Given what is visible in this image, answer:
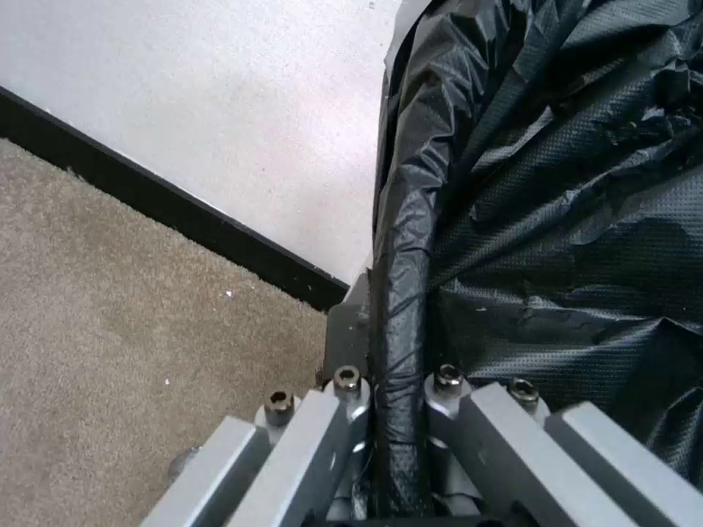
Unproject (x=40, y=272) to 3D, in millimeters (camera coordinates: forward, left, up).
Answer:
(392, 346, -8)

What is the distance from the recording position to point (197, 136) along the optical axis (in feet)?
1.497

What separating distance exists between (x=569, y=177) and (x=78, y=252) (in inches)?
19.85

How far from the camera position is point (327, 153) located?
0.464 m

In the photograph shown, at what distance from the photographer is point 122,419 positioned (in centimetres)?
35.7

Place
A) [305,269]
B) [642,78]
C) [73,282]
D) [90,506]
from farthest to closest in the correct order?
[305,269]
[73,282]
[90,506]
[642,78]

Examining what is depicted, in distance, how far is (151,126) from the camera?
17.77 inches

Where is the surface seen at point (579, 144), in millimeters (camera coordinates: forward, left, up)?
(156, -101, 39)

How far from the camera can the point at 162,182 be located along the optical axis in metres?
0.482

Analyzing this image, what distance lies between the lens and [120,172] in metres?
0.473

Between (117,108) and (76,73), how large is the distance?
0.049m

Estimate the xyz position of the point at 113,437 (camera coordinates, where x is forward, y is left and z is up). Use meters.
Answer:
(0.345, 0.233, -0.128)

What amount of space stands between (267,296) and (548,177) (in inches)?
17.43

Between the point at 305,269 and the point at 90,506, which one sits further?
the point at 305,269

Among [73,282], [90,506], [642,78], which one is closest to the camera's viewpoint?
[642,78]

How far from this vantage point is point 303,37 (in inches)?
15.76

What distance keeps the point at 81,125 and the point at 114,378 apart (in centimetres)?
25.4

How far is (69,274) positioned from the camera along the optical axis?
0.408 m

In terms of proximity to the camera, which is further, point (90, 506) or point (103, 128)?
point (103, 128)

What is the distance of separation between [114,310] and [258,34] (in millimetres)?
291

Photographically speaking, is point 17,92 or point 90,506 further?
point 17,92

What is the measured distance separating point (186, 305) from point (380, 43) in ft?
1.120

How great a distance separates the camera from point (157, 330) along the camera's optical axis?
426 millimetres
